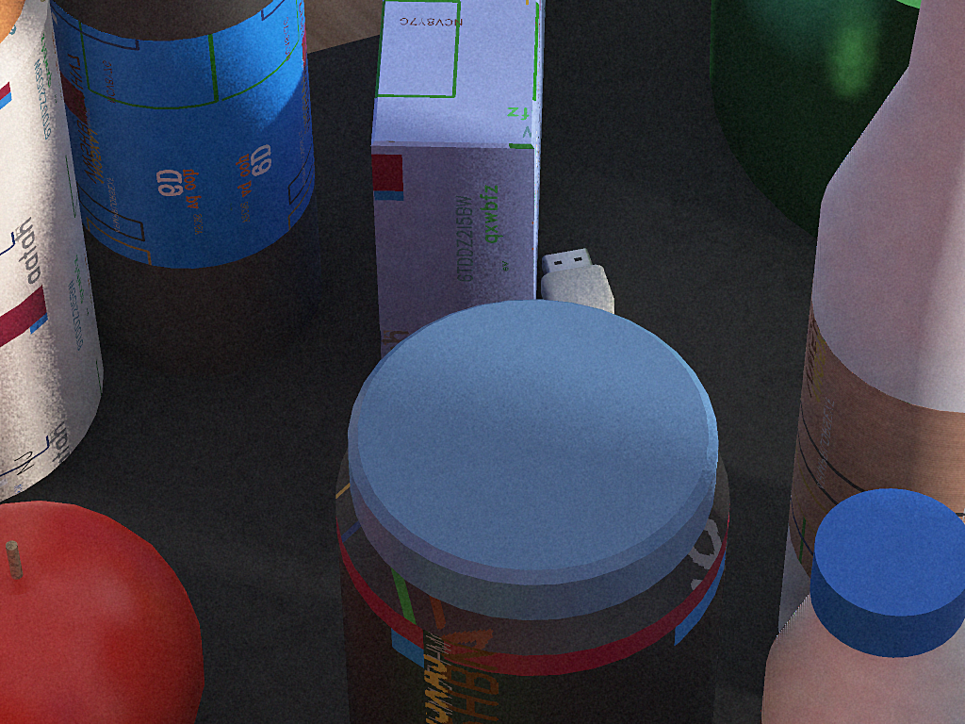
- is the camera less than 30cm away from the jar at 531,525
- no
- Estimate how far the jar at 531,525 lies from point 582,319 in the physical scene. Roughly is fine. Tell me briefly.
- The vector from point 582,319 to the jar at 531,525 has a length of 5cm.
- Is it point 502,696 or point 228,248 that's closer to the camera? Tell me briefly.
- Measured from the camera, the closer of point 502,696 and point 228,248 is point 502,696.
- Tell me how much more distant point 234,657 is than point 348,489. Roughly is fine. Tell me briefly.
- The extra depth of point 234,657 over point 348,489 is 12cm.
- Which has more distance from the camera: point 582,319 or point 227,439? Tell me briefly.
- Of point 227,439 and point 582,319, the more remote from the camera is point 227,439.
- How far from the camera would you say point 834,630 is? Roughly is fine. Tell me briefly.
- The estimated depth of point 834,630 from the camera is 61cm.
